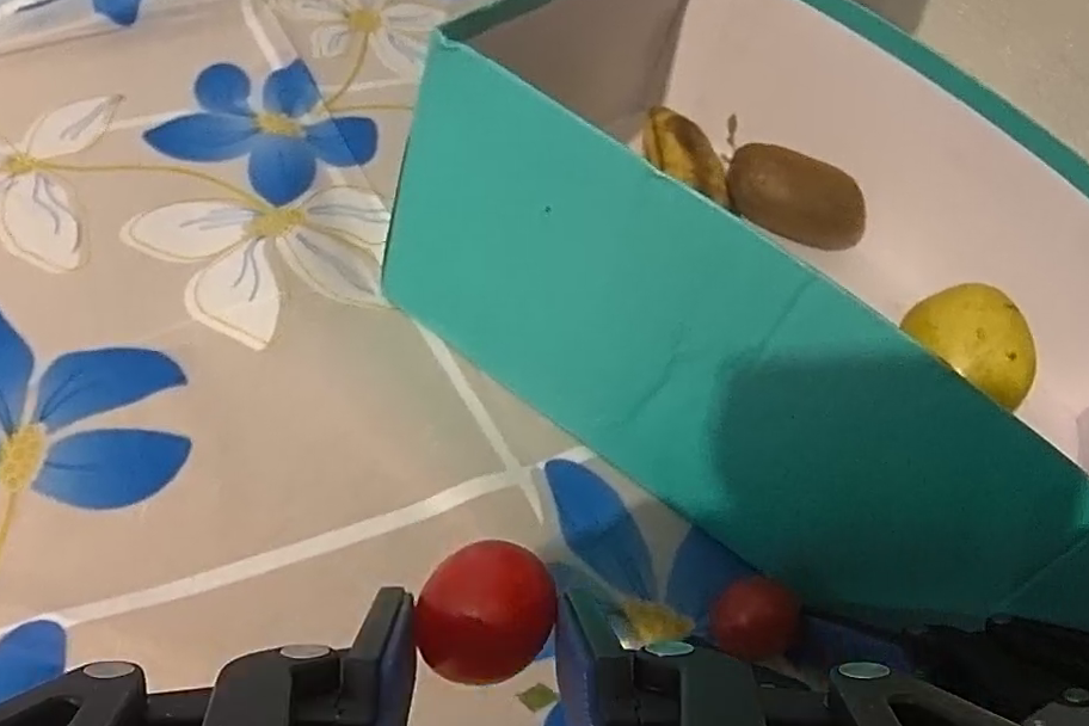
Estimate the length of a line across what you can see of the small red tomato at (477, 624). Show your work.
True span ≈ 2.4 cm
Edge pixels: (446, 677), (523, 548)
Span in the image = √((523 − 446)² + (677 − 548)²) = 150 px
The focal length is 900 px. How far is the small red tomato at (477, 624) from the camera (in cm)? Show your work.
Distance from the camera = focal length × true span / span in the image = 900 × 2.4 / 150 = 14.4 cm
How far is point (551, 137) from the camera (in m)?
0.237
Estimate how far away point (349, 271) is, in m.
0.328
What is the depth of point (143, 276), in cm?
30.8
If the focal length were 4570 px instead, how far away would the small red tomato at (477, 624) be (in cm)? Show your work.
Distance from the camera = focal length × true span / span in the image = 4570 × 2.4 / 150 = 73.1 cm
